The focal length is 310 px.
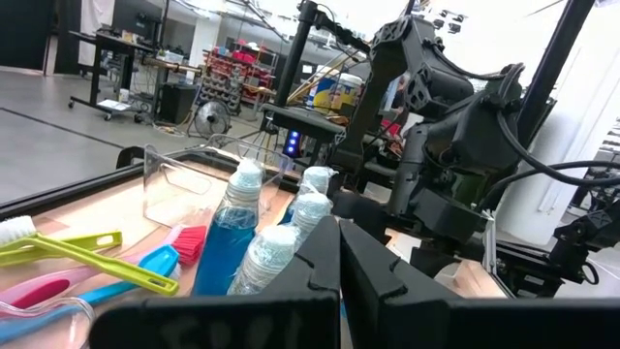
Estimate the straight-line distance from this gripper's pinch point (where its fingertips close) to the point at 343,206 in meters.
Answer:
0.230

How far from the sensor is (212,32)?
4.305m

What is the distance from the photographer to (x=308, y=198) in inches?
10.46

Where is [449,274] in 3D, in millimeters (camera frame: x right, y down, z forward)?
(245, 175, 560)

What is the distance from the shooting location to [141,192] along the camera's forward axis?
537 millimetres

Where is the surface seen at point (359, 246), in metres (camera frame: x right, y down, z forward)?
(0.012, 0.018, 0.083)

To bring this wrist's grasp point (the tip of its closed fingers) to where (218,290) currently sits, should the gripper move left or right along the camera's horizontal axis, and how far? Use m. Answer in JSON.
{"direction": "left", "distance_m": 0.101}

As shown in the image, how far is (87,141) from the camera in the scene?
2.661 m

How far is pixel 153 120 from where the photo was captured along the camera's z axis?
11.883ft

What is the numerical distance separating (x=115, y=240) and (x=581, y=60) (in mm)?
3892

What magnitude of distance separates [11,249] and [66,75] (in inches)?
199.64

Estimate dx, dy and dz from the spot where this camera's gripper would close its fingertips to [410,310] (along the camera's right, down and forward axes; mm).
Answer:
(5, 2, -60)

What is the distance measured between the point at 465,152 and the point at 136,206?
0.471 meters

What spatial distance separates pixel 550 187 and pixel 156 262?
3633 millimetres

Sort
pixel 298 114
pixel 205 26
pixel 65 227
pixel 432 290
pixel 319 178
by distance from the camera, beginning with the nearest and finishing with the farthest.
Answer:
pixel 432 290
pixel 319 178
pixel 65 227
pixel 298 114
pixel 205 26

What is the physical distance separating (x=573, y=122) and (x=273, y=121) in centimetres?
318.0

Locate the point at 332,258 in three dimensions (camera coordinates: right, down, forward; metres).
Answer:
(0.005, 0.019, 0.075)

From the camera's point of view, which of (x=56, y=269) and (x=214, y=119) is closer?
(x=56, y=269)

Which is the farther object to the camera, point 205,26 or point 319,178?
point 205,26

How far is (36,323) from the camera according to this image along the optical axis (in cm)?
26.1

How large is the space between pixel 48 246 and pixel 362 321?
37.6 cm

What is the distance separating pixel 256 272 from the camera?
0.597 feet

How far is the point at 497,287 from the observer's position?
1.982 ft

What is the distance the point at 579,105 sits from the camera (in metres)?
2.880

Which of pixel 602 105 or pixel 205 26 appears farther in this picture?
pixel 205 26

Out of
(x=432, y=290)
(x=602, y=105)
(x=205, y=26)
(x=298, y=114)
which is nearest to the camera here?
(x=432, y=290)

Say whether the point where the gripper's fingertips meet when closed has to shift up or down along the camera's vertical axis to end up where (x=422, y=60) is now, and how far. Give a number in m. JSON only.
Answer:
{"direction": "up", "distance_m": 0.153}
